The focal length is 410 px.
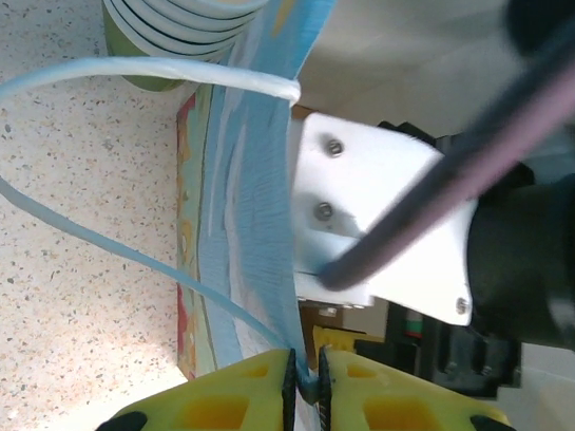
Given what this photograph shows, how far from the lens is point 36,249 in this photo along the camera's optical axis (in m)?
0.29

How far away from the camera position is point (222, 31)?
0.21 m

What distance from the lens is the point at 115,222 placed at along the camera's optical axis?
12.53 inches

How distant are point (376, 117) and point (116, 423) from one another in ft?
0.86

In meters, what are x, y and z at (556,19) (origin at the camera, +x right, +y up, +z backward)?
(0.044, 0.032, -0.065)

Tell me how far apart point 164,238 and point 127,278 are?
0.04 meters

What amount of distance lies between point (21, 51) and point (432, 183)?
12.88 inches

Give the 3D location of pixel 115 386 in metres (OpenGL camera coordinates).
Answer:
(-0.130, -0.129, -0.313)

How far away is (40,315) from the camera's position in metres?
0.29

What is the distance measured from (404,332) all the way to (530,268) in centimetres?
4.9

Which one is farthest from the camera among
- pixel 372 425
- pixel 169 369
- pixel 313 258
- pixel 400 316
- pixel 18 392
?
pixel 169 369

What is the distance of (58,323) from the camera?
0.30 m

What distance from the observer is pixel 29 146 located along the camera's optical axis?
0.29 metres

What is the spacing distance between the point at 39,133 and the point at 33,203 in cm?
5.1

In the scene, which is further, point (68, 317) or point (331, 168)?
point (68, 317)

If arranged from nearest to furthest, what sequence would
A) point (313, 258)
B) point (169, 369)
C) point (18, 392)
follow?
point (313, 258) < point (18, 392) < point (169, 369)

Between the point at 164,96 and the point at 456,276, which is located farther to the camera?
the point at 164,96

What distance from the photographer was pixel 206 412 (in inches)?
2.75

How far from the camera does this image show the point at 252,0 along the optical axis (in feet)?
0.62

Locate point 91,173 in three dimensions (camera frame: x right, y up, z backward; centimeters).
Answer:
(-14.7, 3.1, -31.2)

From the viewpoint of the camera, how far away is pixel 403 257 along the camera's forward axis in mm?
126

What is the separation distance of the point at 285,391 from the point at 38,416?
0.30m

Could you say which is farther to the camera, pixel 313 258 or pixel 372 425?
pixel 313 258
